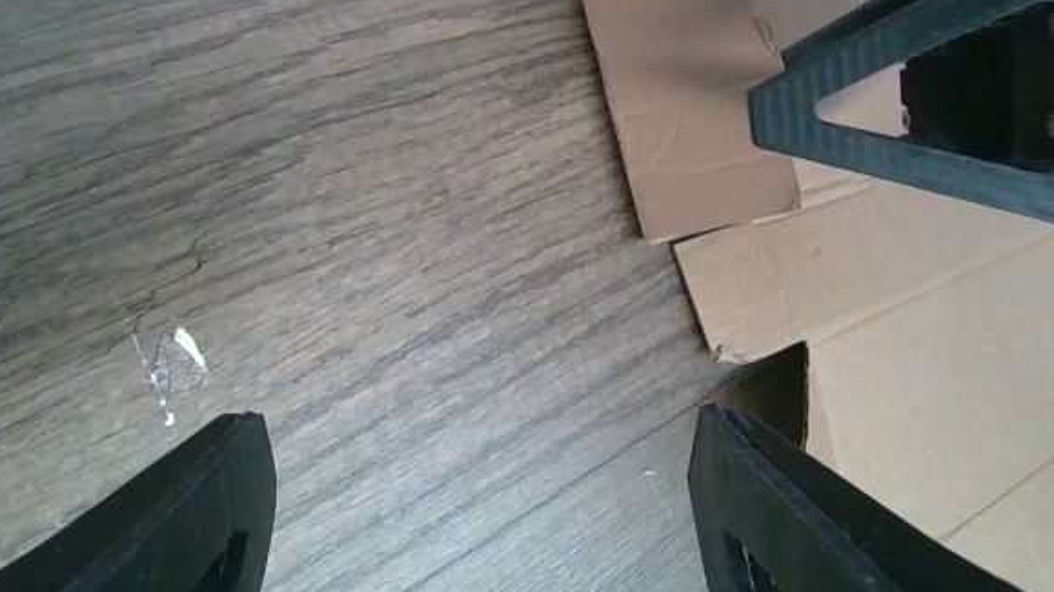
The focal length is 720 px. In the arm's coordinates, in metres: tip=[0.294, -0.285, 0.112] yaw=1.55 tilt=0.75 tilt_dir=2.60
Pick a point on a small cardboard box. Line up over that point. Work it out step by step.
Small cardboard box: at (914, 292)
Spot straight below the gripper: (318, 397)
Gap right in the image ≈ 0.239 m
Gap up in the image ≈ 0.031 m
Image right, in the arm's axes = (cos(yaw), sin(yaw)) = (cos(1.55), sin(1.55)) = (0.021, 1.000)
Image up, in the arm's axes = (-sin(yaw), cos(yaw)) = (-1.000, 0.021)
Move = gap right × image right + gap up × image up = 0.239 × (0.021, 1.000) + 0.031 × (-1.000, 0.021) = (-0.026, 0.240) m
Goal = tip + move = (0.294, -0.285) + (-0.026, 0.240) = (0.268, -0.045) m
Distance to move = √((-0.026)² + 0.240²) = 0.241 m
Lined up before moving (within 0.02 m)? 0.241 ≥ 0.02, so no
